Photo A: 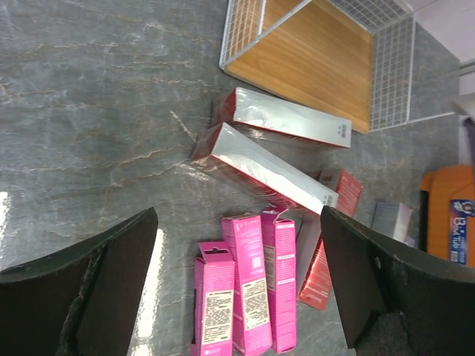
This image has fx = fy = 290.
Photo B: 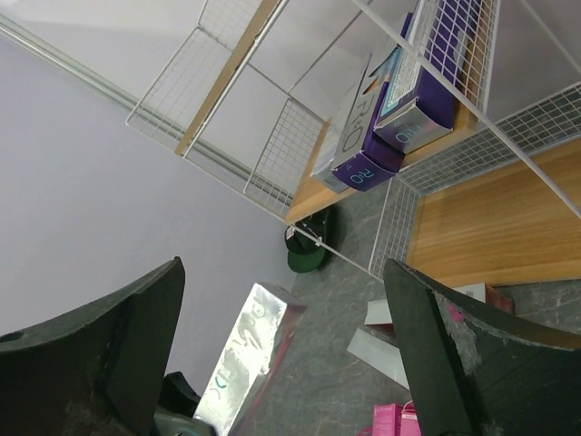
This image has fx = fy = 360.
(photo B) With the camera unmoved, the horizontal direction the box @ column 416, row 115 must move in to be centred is left.
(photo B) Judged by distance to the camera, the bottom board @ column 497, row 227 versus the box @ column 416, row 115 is farther.
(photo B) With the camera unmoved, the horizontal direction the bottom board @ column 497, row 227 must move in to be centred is left.
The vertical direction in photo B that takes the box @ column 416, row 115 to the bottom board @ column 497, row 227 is down.
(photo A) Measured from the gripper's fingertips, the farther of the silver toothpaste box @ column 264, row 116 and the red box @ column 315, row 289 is the red box.
